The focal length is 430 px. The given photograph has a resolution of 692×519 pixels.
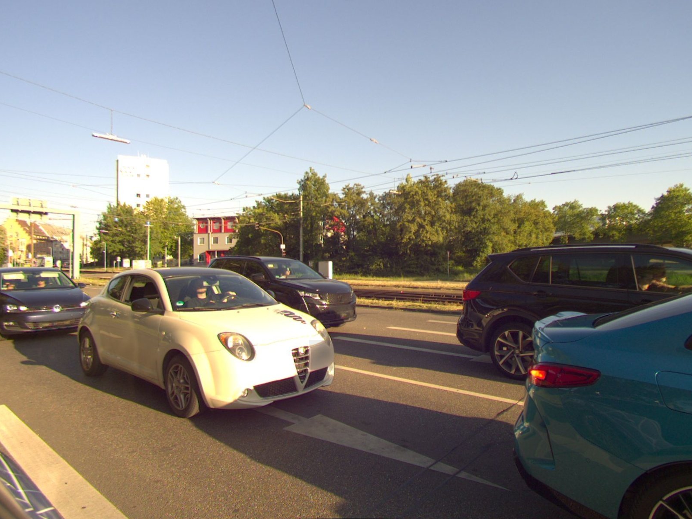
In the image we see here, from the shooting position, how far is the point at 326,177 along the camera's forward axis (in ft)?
201

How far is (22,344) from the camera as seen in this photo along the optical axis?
854cm

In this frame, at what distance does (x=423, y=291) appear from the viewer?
24.6 metres

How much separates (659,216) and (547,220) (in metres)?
27.1

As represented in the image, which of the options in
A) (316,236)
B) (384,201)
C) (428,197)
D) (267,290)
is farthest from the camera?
(316,236)

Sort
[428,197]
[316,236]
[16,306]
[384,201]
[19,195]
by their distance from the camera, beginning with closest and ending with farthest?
[16,306] < [19,195] < [428,197] < [384,201] < [316,236]

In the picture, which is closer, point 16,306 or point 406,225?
point 16,306

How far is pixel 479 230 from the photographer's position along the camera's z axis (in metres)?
47.0

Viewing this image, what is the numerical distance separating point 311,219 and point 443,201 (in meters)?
21.3

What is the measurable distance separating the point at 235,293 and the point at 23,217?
3907 centimetres

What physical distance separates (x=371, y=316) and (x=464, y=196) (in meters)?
38.8

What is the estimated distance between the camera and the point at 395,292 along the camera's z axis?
2415cm

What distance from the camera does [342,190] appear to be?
188 feet

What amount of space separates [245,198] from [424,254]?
3046cm

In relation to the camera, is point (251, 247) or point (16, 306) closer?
point (16, 306)

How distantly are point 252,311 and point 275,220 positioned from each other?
5900cm

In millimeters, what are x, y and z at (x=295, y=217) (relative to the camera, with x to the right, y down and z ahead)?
(-7537, -6073, 64661)

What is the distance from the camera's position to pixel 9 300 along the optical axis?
8606mm

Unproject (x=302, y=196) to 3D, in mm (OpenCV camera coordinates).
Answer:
(-6017, -8667, 60777)

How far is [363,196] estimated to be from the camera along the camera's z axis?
5695 centimetres

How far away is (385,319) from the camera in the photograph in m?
11.6

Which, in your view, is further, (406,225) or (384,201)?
(384,201)

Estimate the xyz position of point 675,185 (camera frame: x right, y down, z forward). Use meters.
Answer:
(56.62, -12.38, 73.18)
